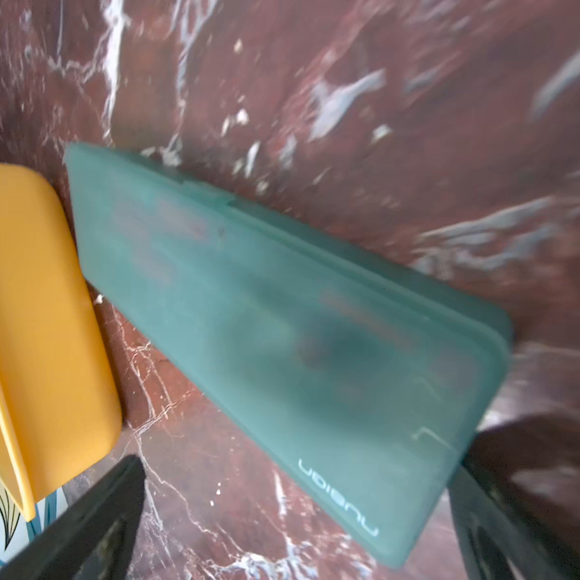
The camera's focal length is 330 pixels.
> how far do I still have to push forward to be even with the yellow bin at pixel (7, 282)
12.0 centimeters.
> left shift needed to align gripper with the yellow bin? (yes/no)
Yes.
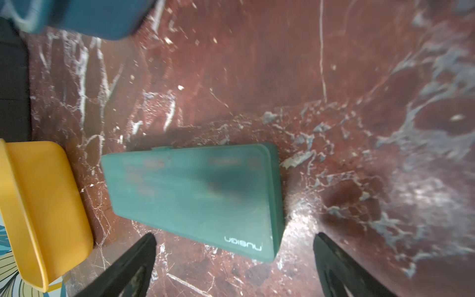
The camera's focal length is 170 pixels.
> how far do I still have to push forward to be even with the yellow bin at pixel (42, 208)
13.0 centimeters.
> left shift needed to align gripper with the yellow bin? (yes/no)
Yes.
